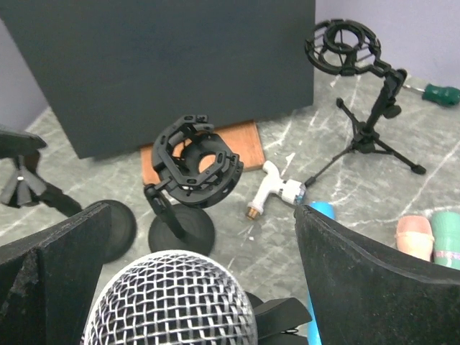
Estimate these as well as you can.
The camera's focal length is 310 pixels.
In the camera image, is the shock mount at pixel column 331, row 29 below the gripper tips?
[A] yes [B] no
B
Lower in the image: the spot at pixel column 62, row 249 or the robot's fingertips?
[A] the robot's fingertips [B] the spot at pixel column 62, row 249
B
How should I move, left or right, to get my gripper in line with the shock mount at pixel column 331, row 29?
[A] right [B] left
A
